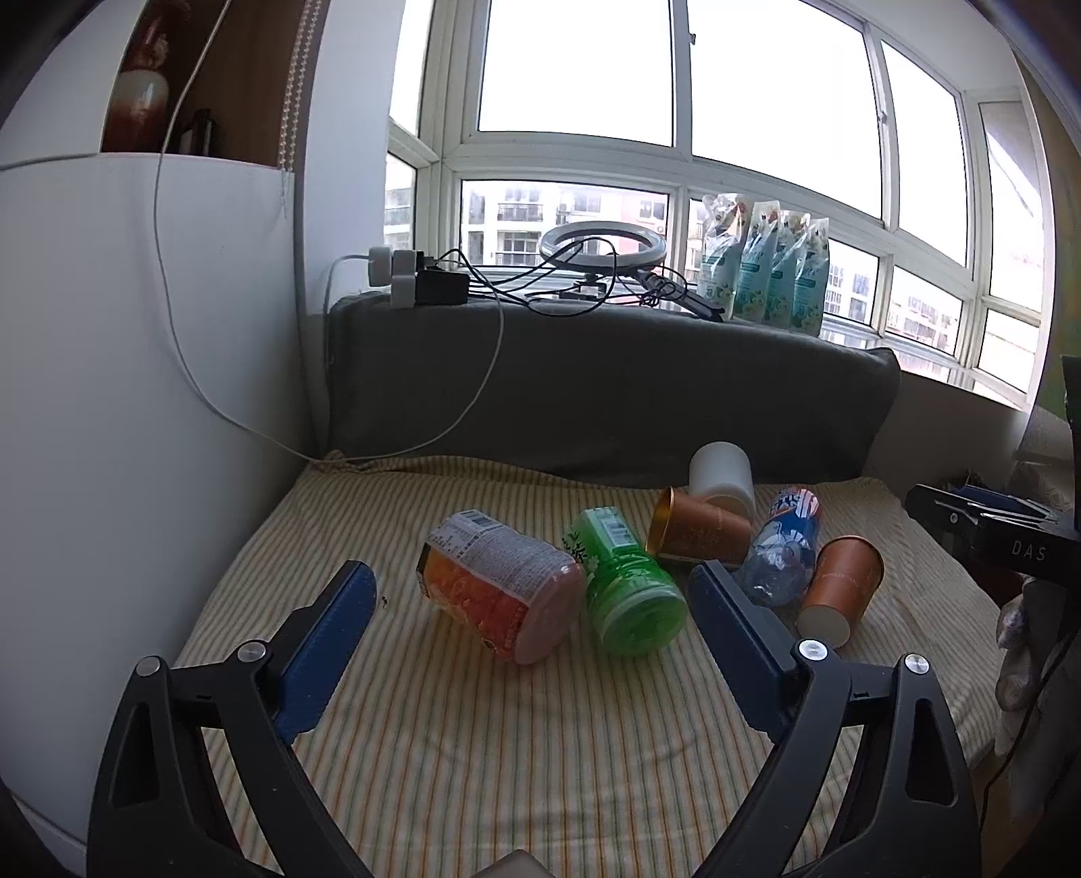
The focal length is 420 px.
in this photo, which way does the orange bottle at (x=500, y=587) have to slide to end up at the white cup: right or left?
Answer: Right
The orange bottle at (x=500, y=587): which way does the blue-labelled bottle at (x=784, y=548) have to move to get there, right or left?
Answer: Left
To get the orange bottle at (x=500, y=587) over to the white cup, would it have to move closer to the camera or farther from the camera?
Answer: Farther
